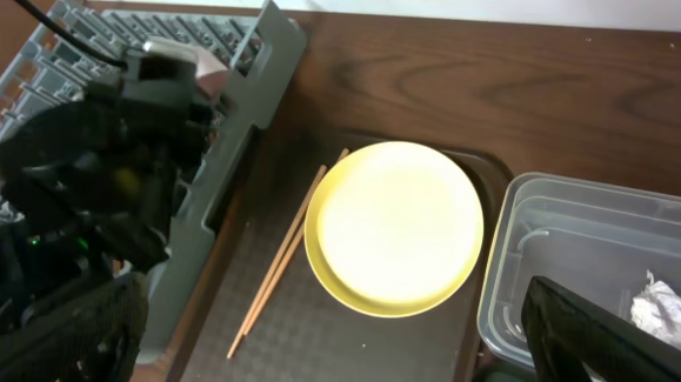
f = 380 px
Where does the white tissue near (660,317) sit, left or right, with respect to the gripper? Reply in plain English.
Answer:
To bring the tool in line with the white tissue near (660,317), nudge it right.
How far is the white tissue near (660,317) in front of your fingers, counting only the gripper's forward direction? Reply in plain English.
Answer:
To be level with the white tissue near (660,317), the gripper must still advance 0.147 m.
